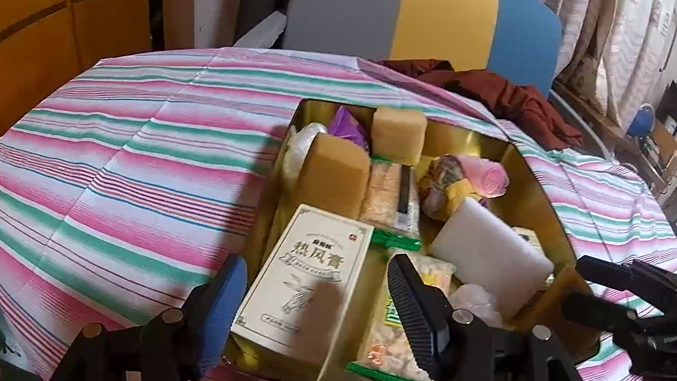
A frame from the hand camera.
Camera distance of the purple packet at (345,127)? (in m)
That's 0.294 m.
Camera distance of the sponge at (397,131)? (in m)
That's 0.281 m.
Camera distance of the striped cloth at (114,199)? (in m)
That's 0.232 m.
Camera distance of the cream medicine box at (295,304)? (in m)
That's 0.139 m.
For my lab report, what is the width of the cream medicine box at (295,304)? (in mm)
That'd be about 50 mm.
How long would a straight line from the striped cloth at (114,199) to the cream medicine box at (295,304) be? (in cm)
Looks like 21.2 cm.
